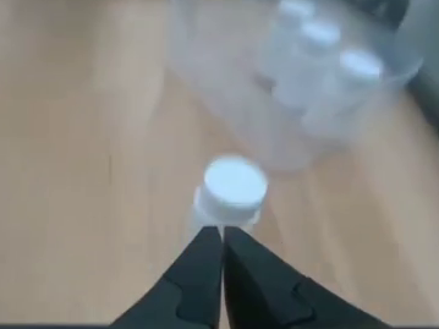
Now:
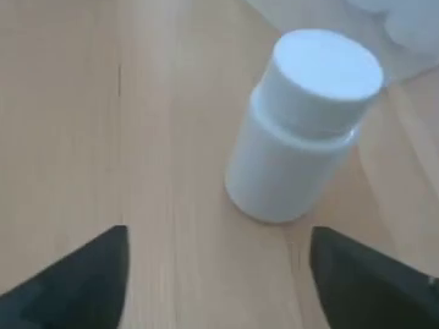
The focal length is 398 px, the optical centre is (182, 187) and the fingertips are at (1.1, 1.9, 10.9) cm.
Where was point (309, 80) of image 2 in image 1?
[225, 193]
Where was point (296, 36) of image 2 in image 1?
[219, 165]
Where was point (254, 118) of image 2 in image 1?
[196, 209]
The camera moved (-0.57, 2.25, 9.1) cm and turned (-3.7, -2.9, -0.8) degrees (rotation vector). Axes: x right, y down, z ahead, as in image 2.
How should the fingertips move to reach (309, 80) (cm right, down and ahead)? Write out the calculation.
Match in image 1: (225, 193)
Lens distortion: small
Without the rotation = (225, 193) rotated by (3.7, 2.9, 0.8) degrees = (246, 168)
Shift in y = 168 - 80 = 88 px
Pixels from centre = 168 - 187 = -19 px
Depth = (focal length * move down - pixels from centre * move ahead) / shift = (398 * 2.25 - (-19) * 9.1) / 88 = (895.5 - (-172.9)) / 88 = 1068.4 / 88 = 12.1 cm
Right of the camera = (x - centre x) * depth / focal length = (309 - 182) * 12.1 / 398 = 3.9 cm
Down from the camera = (y - centre y) * depth / focal length = (80 - 187) * 12.1 / 398 = -3.3 cm
From the fingertips = (right, down, depth) - fingertips = (3.9, -3.3, 12.1) - (1.1, 1.9, 10.9) = (2.8, -5.2, 1.2) cm
Between the fingers? no
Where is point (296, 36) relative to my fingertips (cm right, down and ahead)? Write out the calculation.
Match in image 1: (219, 165)
Lens distortion: small
Without the rotation = (219, 165) rotated by (3.7, 2.9, 0.8) degrees = (240, 140)
Shift in y = 140 - 36 = 104 px
Pixels from centre = 140 - 187 = -47 px
Depth = (focal length * move down - pixels from centre * move ahead) / shift = (398 * 2.25 - (-47) * 9.1) / 104 = (895.5 - (-427.7)) / 104 = 1323.2 / 104 = 12.7 cm
Right of the camera = (x - centre x) * depth / focal length = (296 - 182) * 12.7 / 398 = 3.6 cm
Down from the camera = (y - centre y) * depth / focal length = (36 - 187) * 12.7 / 398 = -4.8 cm
From the fingertips = (right, down, depth) - fingertips = (3.6, -4.8, 12.7) - (1.1, 1.9, 10.9) = (2.5, -6.7, 1.8) cm
Between the fingers? no
